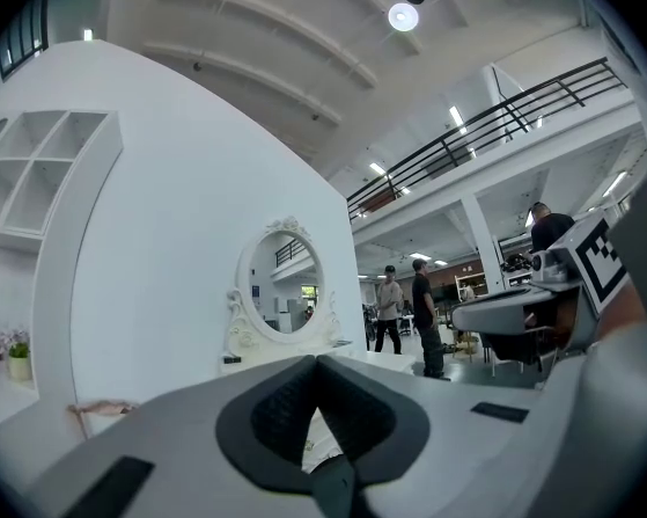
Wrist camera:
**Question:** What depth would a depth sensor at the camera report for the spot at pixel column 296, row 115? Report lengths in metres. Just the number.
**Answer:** 3.89

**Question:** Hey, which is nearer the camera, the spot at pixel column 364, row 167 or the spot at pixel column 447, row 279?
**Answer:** spot at pixel column 364, row 167

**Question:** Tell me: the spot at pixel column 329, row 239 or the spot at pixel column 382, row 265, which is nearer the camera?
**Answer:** spot at pixel column 329, row 239

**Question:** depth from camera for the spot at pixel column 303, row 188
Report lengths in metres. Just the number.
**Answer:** 1.26

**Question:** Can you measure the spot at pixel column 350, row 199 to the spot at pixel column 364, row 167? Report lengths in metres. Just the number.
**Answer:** 1.82

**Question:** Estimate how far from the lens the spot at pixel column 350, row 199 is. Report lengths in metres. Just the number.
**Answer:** 4.17

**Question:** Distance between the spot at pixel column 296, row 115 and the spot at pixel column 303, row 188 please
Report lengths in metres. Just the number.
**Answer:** 4.25

